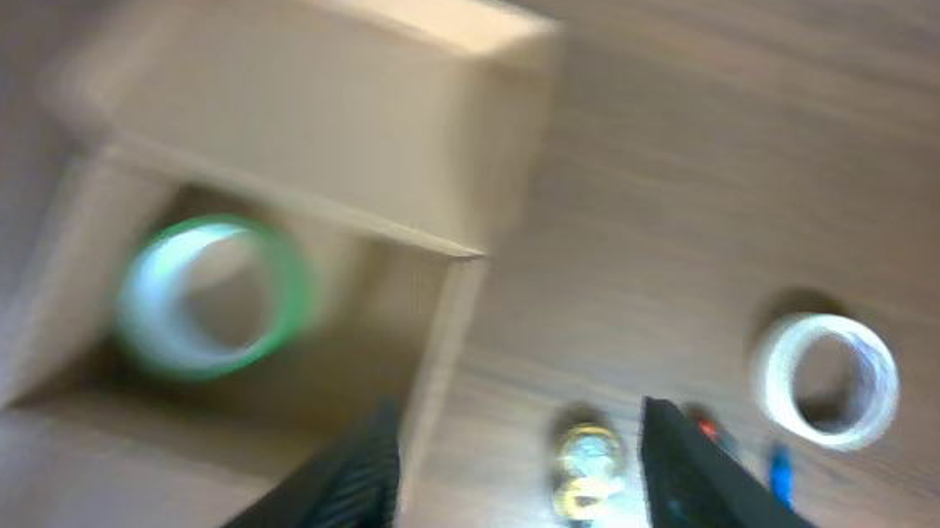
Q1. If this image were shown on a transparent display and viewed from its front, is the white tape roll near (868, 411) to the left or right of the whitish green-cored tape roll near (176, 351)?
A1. right

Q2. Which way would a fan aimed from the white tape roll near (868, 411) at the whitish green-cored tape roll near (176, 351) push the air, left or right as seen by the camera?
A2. left

